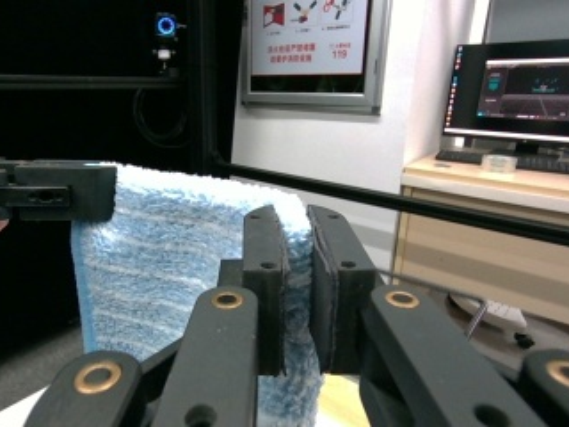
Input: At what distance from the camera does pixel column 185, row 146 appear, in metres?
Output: Estimated at 1.617 metres.
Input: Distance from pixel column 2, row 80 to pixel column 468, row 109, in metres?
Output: That's roughly 1.603 metres.
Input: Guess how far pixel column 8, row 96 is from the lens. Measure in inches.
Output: It's about 41.8 inches away.
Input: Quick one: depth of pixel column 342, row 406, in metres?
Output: Roughly 0.530 metres.
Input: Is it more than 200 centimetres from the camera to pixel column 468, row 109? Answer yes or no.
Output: No.
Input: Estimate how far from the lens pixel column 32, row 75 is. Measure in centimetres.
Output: Depth: 101.7 centimetres.
